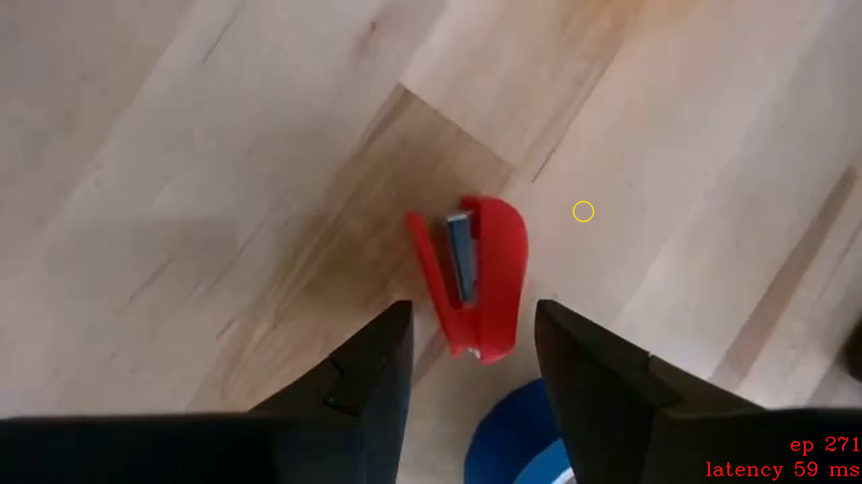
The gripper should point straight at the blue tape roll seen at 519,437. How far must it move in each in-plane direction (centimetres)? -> Right: 1.0 centimeters, then down: 3.0 centimeters.
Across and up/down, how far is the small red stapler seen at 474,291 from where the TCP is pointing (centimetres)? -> Left: 0.2 centimeters, then up: 1.0 centimeters.
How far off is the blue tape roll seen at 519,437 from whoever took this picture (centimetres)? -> About 11.1 centimeters.
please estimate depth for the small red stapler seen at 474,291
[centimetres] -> About 10.1 centimeters.
